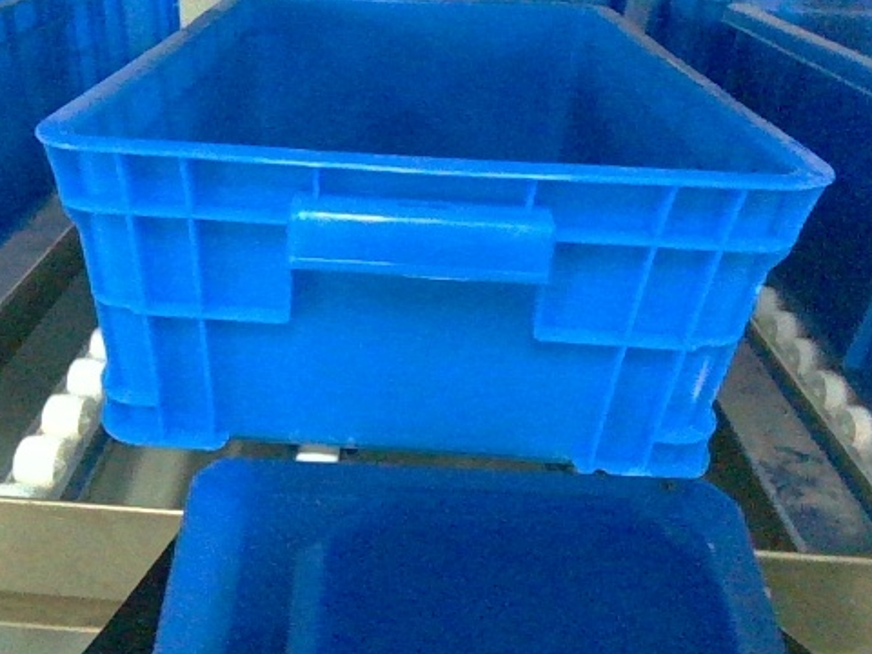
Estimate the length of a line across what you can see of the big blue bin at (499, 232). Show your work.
Real size: about 28.9 cm
Edge pixels: (67, 208), (787, 249)
Size in pixels = sqrt((787 - 67)^2 + (249 - 208)^2) = 721 px
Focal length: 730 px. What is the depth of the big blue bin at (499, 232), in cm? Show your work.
Depth = focal length * real size / size in pixels = 730 * 28.9 / 721 = 29.3 cm
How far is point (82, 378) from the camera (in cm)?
43.1
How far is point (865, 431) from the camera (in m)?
0.416
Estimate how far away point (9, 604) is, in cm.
35.1
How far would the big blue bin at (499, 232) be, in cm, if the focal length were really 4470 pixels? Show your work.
Depth = focal length * real size / size in pixels = 4470 * 28.9 / 721 = 179.2 cm
